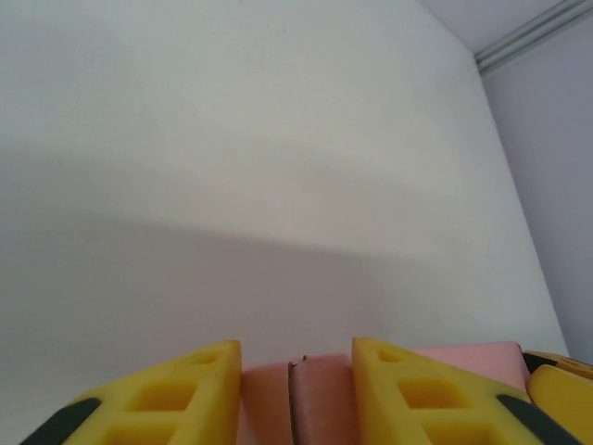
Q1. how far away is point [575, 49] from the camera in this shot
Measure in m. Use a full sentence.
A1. Relative to the camera, point [575, 49] sits at a depth of 0.613 m.

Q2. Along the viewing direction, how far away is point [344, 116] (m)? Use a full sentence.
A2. Point [344, 116] sits 0.316 m from the camera.

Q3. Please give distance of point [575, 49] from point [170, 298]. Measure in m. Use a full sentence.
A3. A string stretched from point [575, 49] to point [170, 298] would measure 0.772 m.

